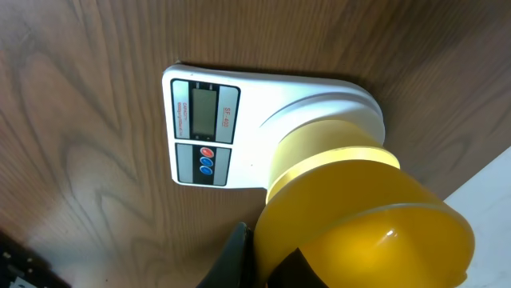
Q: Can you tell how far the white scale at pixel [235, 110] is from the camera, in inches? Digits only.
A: 8.8
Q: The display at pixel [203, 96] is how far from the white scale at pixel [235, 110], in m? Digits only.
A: 0.030
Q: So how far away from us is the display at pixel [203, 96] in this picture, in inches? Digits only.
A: 8.4
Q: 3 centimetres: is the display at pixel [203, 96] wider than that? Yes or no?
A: no
